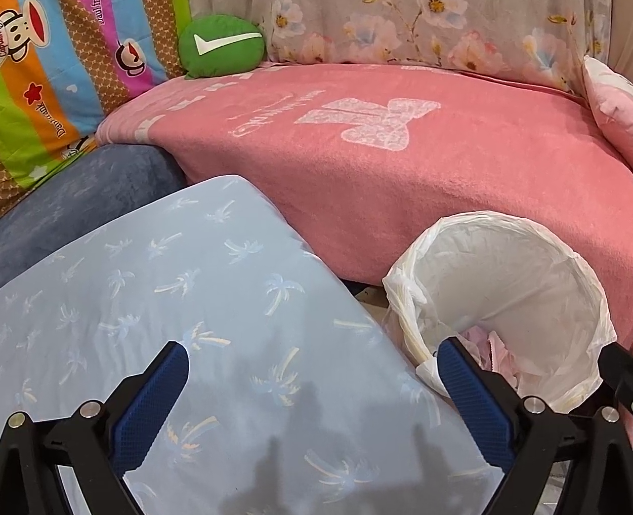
Is it the dark blue cushion at (x=67, y=205) or the pale blue palm-print pillow at (x=184, y=326) that's closer to the camera? the pale blue palm-print pillow
Is it the green round cushion at (x=221, y=46) or the pink blanket at (x=432, y=185) that's closer to the camera? the pink blanket
Is it point (x=84, y=178) or point (x=171, y=427) that's closer to the camera? point (x=171, y=427)
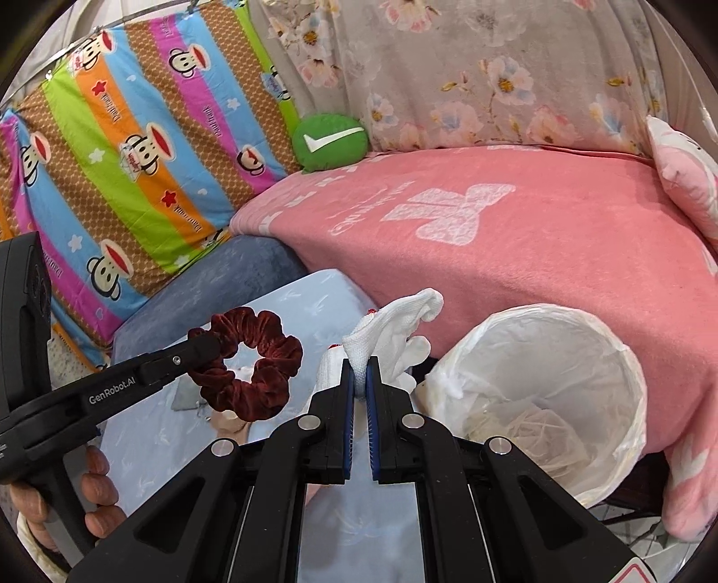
Is it the lined bin at (x=597, y=332) or point (x=359, y=163) that's closer to the camera? the lined bin at (x=597, y=332)
Is it point (x=236, y=279) or point (x=540, y=229) that's closer to the camera? point (x=540, y=229)
Is it point (x=449, y=316) or point (x=387, y=123) that's closer to the camera? point (x=449, y=316)
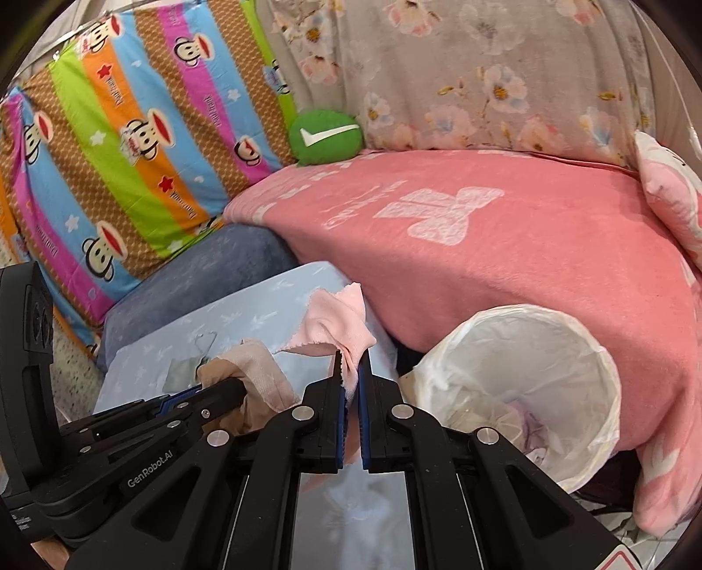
Is it the green round plush at (x=327, y=136) or the pink cloth at (x=338, y=322) that's closer to the camera? the pink cloth
Is it the stocking at (x=249, y=368) or point (x=459, y=255) that's closer to the camera? the stocking at (x=249, y=368)
Is it the floral cover at (x=482, y=79) or point (x=245, y=183) that's closer to the camera? the floral cover at (x=482, y=79)
